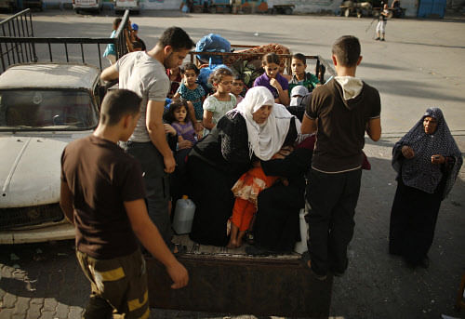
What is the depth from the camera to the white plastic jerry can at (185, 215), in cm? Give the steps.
Edge pixels: (187, 195), (178, 235)
Physical size across the line of sight ~ 39.3 cm
Size in the image = sqrt((187 - 178)**2 + (235 - 195)**2) = 41 px
Focal length ~ 410 px
Depth = focal length * physical size / size in the image = 410 * 39.3 / 41 = 393.0 cm
